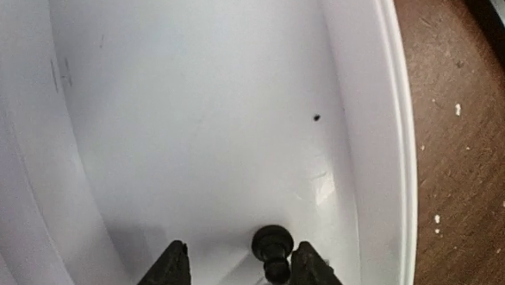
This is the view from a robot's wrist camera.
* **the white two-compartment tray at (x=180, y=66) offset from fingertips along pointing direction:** 2.8 cm.
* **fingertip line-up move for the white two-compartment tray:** Left by 2.0 cm, then up by 5.9 cm.
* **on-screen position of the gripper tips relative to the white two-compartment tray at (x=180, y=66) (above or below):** Below.
